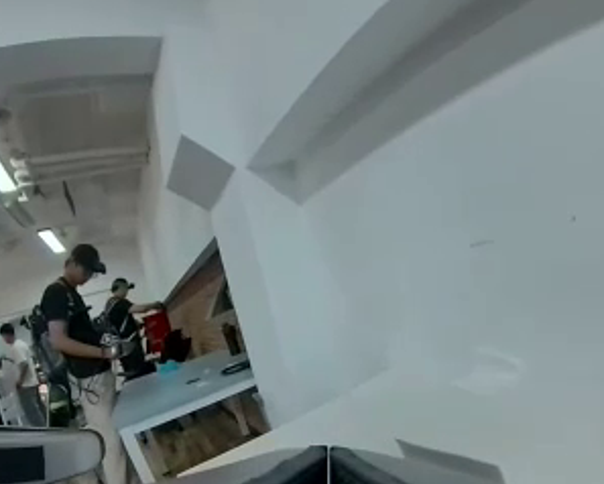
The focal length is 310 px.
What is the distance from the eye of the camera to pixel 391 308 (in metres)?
0.754

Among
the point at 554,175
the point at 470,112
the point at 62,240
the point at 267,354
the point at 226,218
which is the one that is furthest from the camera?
the point at 62,240

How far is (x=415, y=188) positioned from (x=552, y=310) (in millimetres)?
374

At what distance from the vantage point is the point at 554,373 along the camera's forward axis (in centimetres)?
40.7

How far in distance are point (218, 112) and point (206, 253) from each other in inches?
40.97

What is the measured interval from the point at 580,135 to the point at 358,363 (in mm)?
813

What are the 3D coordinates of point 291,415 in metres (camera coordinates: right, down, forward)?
(-0.046, 0.591, 0.946)

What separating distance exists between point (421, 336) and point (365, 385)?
0.650 feet

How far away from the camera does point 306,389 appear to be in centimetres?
89.2

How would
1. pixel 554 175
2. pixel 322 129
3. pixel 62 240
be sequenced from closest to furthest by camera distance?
pixel 554 175
pixel 322 129
pixel 62 240

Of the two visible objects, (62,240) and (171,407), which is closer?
(171,407)

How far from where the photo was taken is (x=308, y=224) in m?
1.038

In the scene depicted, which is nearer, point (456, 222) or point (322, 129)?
point (456, 222)

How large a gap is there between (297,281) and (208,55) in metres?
0.888

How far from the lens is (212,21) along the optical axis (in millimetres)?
1112

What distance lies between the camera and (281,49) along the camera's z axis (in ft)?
2.429

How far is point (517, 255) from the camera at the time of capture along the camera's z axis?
1.539 feet

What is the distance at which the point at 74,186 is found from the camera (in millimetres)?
3627

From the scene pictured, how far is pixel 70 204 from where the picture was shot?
153.42 inches

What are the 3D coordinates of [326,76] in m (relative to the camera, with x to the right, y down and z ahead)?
(0.047, -0.366, 0.651)

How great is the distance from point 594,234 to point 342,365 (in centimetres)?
81.6

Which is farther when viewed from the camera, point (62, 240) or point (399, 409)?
point (62, 240)

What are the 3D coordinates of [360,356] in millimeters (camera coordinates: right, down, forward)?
(178, 351, 882)
